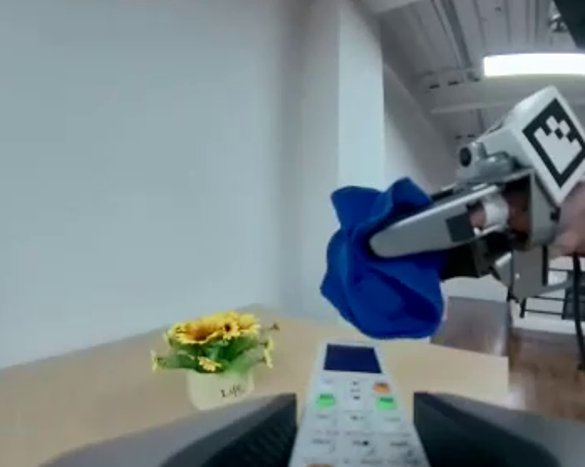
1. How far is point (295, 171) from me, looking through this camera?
about 1.194 meters
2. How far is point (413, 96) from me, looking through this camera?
about 2.074 meters
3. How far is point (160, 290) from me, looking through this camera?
about 0.783 meters
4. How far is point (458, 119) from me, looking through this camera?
about 2.775 meters
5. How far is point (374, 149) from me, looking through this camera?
about 1.273 meters
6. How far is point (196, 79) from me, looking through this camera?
about 0.867 meters
